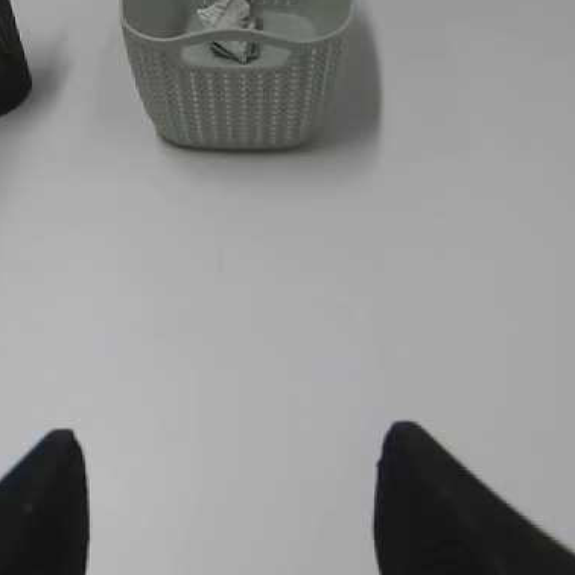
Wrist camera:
(1) How far off are the gripper fingertips from the basket at (210, 102)?
1) 343.9cm
2) 38.9cm
3) 80.5cm
4) 166.4cm
Solution: 2
